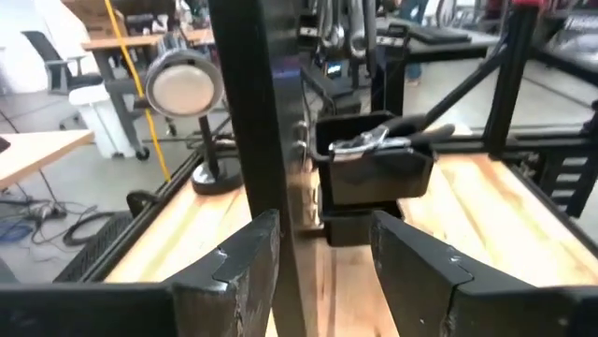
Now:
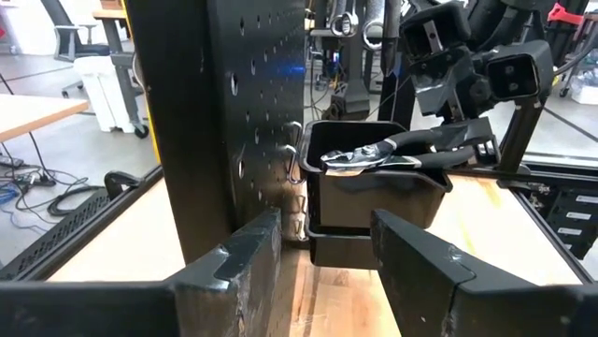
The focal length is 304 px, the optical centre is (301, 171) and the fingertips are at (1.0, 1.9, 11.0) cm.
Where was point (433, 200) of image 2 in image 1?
[424, 170]
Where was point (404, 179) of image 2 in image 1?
[397, 156]
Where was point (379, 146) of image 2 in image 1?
[375, 131]
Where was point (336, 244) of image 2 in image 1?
[349, 225]
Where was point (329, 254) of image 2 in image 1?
[343, 235]
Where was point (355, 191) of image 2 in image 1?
[359, 172]
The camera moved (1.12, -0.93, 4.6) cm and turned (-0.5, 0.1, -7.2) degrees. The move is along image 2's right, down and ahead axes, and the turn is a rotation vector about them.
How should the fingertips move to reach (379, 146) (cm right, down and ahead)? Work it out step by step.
In image 1: (375, 131)
Lens distortion: small
Corrected for the turn = (375, 131) rotated by (0.5, -0.1, 7.2) degrees = (379, 138)
Shift in y = 138 - 146 = -8 px, too small to triangulate
Estimated depth: about 24.4 cm
Right of the camera = (x - centre x) * depth / focal length = (379 - 301) * 24.4 / 304 = 6.3 cm
Down from the camera = (y - centre y) * depth / focal length = (146 - 171) * 24.4 / 304 = -2.0 cm
From the fingertips = (right, down, depth) - fingertips = (6.3, -2.0, 24.4) - (1.0, 1.9, 11.0) = (5.3, -3.9, 13.4) cm
Between the fingers? no
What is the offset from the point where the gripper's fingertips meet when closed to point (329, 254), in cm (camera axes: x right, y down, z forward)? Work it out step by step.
In image 1: (343, 235)
Lens distortion: small
Corrected for the turn = (343, 235) rotated by (0.5, -0.1, 7.2) degrees = (334, 237)
Shift in y = 237 - 254 = -17 px
Pixels from centre = 237 - 171 = 66 px
Depth = (focal length * move down - pixels from centre * move ahead) / shift = (304 * (-0.93) - 66 * 4.6) / (-17) = (-282.72 - 303.6) / (-17) = -586.32 / (-17) = 34.5 cm
Right of the camera = (x - centre x) * depth / focal length = (329 - 301) * 34.5 / 304 = 3.2 cm
Down from the camera = (y - centre y) * depth / focal length = (254 - 171) * 34.5 / 304 = 9.4 cm
From the fingertips = (right, down, depth) - fingertips = (3.2, 9.4, 34.5) - (1.0, 1.9, 11.0) = (2.2, 7.5, 23.5) cm
Between the fingers? no
